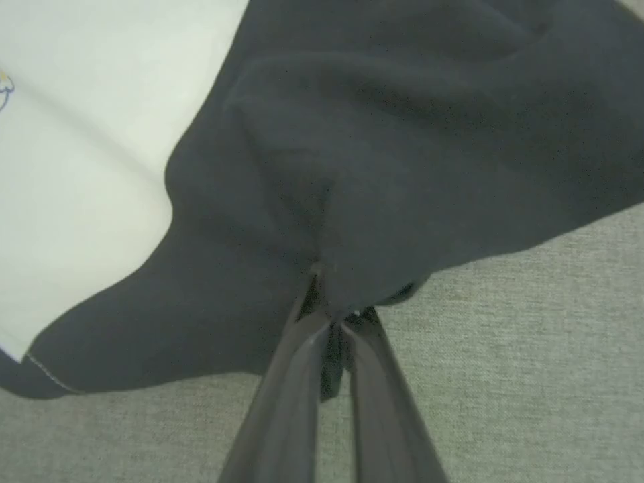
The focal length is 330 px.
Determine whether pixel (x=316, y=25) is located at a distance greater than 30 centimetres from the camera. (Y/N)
N
